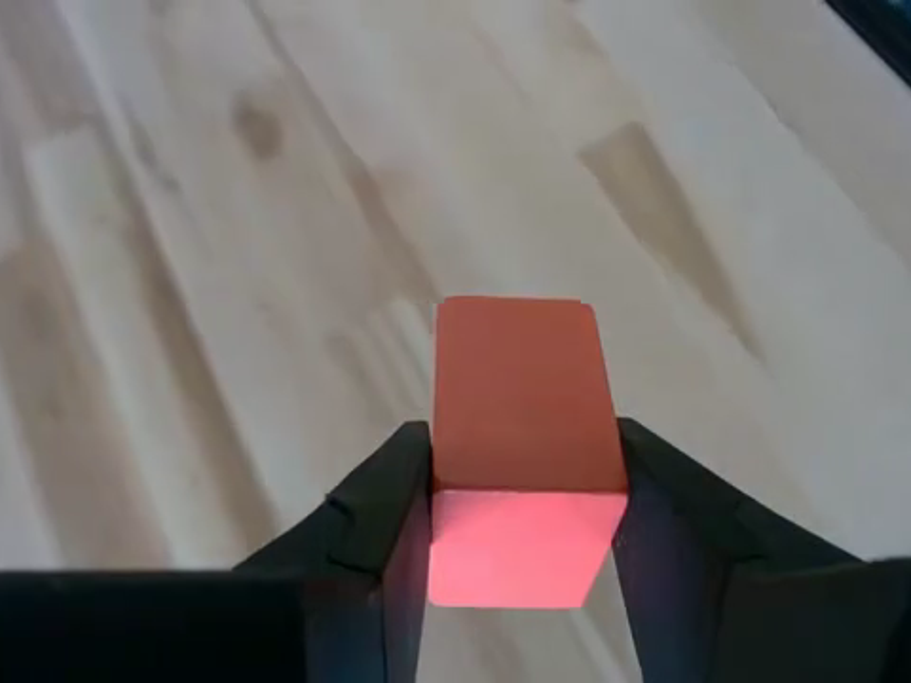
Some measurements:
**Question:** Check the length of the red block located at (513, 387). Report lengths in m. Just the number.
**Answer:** 0.059

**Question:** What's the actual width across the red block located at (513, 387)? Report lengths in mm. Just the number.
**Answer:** 29

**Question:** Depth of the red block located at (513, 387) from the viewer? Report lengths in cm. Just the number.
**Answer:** 10.5

